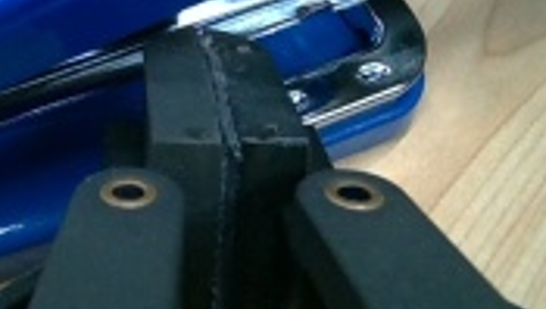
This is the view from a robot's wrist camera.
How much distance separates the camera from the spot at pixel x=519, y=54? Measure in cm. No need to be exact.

About 16 centimetres.

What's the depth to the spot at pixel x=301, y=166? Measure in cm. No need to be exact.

About 6 centimetres.

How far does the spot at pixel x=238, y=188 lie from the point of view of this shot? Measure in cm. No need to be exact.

About 6 centimetres.

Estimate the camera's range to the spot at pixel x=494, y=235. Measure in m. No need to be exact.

About 0.14 metres.

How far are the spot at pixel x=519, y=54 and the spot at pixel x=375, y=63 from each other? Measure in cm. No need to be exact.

About 5 centimetres.

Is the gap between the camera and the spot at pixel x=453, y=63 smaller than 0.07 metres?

No.

